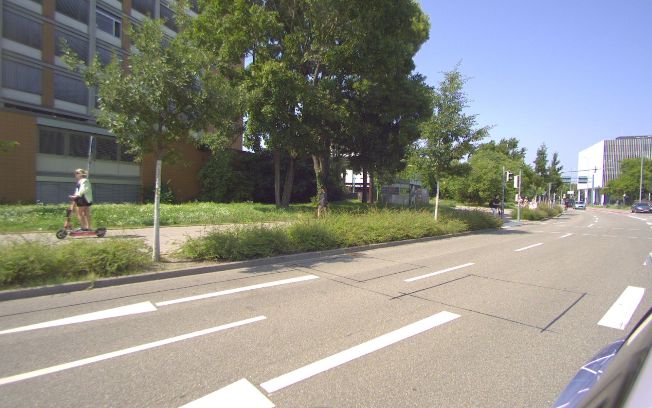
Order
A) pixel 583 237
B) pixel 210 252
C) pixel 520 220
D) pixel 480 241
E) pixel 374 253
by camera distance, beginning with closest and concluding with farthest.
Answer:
pixel 210 252, pixel 374 253, pixel 480 241, pixel 583 237, pixel 520 220

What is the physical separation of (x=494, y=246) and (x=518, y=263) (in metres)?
2.93

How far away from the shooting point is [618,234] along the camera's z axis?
14883 millimetres

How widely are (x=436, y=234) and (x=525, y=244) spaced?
2977 mm

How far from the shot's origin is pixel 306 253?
8646 millimetres

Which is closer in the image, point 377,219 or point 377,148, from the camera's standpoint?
point 377,219

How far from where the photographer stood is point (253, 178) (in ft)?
97.9

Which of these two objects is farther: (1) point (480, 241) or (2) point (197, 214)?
(2) point (197, 214)

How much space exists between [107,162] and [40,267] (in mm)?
18393

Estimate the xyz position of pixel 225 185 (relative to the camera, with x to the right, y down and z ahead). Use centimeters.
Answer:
(-742, -112, 2618)

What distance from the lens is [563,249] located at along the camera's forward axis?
402 inches

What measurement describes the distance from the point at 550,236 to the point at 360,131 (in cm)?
998

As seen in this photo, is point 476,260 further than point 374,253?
No

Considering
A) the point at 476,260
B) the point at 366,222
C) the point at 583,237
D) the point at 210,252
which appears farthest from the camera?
the point at 583,237

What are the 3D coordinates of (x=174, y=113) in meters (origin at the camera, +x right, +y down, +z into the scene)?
(-3.05, -1.71, 6.96)

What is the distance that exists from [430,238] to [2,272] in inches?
461

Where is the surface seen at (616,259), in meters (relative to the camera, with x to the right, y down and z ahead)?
(7.48, 1.44, 8.54)

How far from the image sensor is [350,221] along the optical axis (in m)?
11.4

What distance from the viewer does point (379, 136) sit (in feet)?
63.9

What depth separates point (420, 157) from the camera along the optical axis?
14789mm

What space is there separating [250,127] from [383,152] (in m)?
8.15

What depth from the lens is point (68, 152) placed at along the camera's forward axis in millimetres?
19145

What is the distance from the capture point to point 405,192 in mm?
30148
